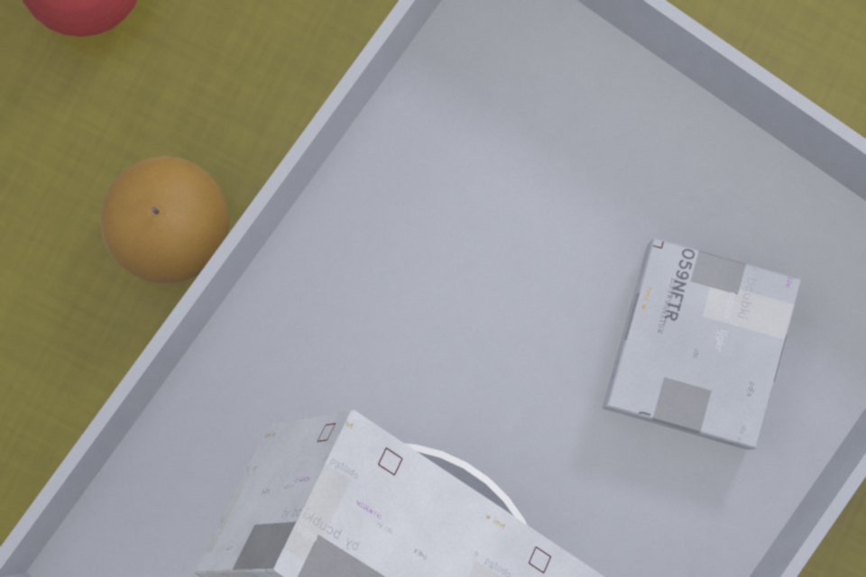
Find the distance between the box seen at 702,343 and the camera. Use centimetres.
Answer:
~93.2 centimetres
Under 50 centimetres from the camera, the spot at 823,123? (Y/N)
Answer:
N
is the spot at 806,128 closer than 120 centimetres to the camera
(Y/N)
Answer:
Y
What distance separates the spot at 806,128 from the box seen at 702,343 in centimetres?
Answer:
~11.3 centimetres
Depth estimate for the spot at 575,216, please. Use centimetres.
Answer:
~96.7 centimetres
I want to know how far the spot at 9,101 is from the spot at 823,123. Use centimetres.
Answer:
~40.0 centimetres
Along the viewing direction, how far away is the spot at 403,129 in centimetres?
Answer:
~97.1 centimetres
